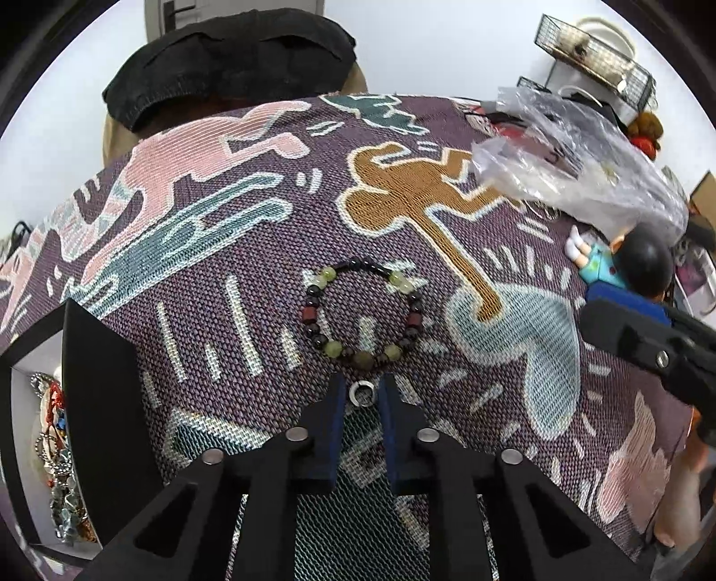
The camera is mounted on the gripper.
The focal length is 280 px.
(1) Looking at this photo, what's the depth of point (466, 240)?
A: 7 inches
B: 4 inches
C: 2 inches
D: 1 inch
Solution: A
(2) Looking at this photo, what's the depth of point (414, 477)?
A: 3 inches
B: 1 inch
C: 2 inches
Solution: A
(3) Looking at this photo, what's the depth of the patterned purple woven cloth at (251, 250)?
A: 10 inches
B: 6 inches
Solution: B
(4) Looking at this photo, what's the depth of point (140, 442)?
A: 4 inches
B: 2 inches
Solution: A
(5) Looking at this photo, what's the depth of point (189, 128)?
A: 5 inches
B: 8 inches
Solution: B
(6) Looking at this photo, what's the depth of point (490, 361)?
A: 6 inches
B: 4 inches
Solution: A
